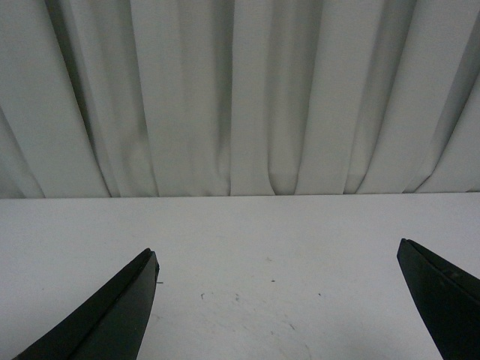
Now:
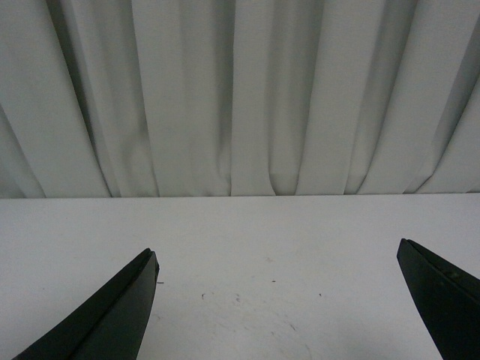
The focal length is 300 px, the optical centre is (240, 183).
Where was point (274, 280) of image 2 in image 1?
[273, 280]
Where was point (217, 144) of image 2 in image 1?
[216, 144]
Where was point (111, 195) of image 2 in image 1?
[110, 195]
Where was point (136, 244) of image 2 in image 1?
[135, 244]
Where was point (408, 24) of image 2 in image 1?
[407, 23]
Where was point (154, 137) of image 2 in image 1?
[154, 137]
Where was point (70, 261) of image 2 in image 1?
[69, 261]
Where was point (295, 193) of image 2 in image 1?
[294, 192]
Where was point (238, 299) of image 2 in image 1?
[237, 299]
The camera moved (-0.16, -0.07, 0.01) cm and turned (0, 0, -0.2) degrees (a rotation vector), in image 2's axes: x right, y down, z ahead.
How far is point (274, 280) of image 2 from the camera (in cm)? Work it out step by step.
In image 1: (273, 280)
Lens distortion: small
With the camera's turn undone = (273, 280) rotated by (0, 0, 0.2) degrees = (273, 280)
Parallax in x = 273 - 274 = -1 px, too small to triangulate
Estimated depth ≈ 42.9 cm
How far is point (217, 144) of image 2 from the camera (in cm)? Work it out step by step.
In image 1: (216, 144)
Lens distortion: small
With the camera's turn undone = (216, 144) rotated by (0, 0, 0.2) degrees = (216, 144)
Parallax in x = 216 - 217 = -1 px, too small to triangulate
Estimated depth ≈ 54.1 cm
